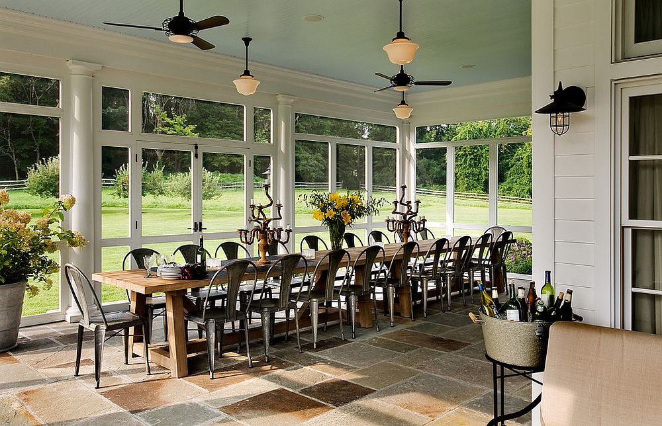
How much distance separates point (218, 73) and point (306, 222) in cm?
270

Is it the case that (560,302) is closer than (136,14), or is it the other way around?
(560,302)

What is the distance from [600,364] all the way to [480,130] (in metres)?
7.62

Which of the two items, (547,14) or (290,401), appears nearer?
(547,14)

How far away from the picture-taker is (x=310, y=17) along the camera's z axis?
558 cm

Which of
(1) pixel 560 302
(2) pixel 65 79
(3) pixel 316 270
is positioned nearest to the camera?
(1) pixel 560 302

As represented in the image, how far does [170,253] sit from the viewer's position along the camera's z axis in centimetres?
700

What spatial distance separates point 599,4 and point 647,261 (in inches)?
53.3

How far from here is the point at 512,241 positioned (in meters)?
7.83

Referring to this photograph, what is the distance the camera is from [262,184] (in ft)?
26.5

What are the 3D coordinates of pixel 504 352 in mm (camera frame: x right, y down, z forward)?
(830, 665, 2646)

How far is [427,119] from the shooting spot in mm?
10102

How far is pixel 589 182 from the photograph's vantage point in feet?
9.76

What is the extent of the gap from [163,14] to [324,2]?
1.66m

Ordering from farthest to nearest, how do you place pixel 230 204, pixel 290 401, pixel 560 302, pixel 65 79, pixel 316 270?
pixel 230 204 > pixel 65 79 > pixel 316 270 > pixel 290 401 > pixel 560 302

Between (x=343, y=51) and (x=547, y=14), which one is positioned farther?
(x=343, y=51)

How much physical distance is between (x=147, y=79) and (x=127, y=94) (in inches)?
12.4

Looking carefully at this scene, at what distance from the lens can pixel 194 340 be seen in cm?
521

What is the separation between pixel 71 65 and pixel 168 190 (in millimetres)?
1807

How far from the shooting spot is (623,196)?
2863 mm

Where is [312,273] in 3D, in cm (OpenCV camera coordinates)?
(-18, 61, 555)

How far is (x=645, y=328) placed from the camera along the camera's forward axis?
2842 millimetres

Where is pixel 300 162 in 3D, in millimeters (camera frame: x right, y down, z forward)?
(-479, -787, 8617)
